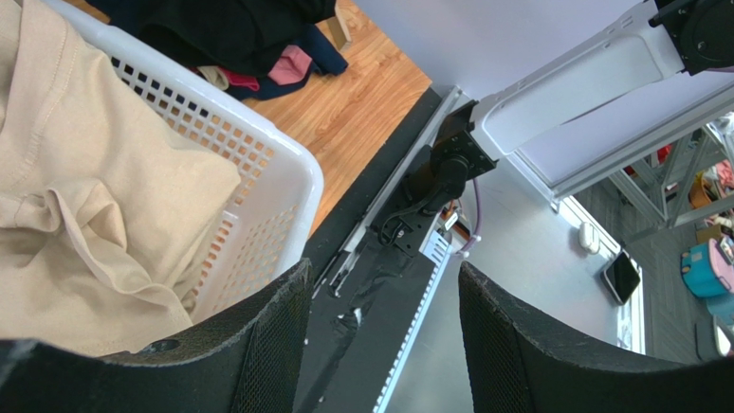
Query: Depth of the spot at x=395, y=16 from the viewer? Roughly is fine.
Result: 0.75 m.
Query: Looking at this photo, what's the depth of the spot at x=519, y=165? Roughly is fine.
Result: 0.79 m.
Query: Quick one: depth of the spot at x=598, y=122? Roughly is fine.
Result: 0.71 m.
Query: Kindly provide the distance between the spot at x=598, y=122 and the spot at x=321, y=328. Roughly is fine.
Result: 0.61 m.
